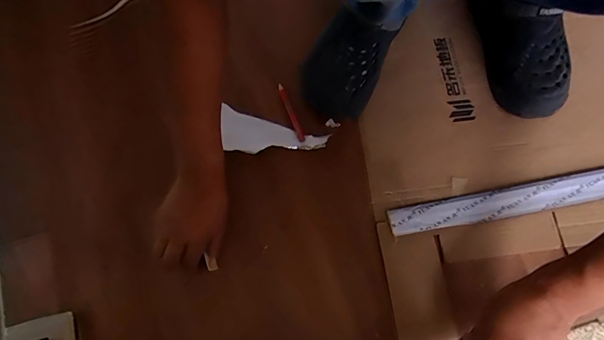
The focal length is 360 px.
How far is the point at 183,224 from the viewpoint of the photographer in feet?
1.58

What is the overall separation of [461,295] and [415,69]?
369 millimetres

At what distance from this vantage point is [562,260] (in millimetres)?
388

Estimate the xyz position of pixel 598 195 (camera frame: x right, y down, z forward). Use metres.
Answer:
(0.454, 0.039, 0.550)

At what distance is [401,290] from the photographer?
21.16 inches

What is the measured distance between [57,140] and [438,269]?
2.011ft

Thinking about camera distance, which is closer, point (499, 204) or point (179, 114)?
point (499, 204)

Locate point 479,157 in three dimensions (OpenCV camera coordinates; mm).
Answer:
(287, -20, 579)

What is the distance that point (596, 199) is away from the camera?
54.8 cm

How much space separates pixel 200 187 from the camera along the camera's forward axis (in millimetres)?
484

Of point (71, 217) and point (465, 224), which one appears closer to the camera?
point (465, 224)

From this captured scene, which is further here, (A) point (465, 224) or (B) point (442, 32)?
(B) point (442, 32)

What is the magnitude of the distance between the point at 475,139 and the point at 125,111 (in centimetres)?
58.0

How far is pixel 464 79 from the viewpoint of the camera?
610 mm

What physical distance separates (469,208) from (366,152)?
17.7 centimetres

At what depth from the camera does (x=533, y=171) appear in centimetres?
57.1

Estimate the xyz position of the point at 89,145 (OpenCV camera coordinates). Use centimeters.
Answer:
(-34.5, -4.0, 58.4)

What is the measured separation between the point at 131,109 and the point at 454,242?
557mm

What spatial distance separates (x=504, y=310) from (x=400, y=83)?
14.61 inches

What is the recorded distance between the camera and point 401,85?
0.61m

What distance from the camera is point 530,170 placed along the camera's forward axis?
0.57 m
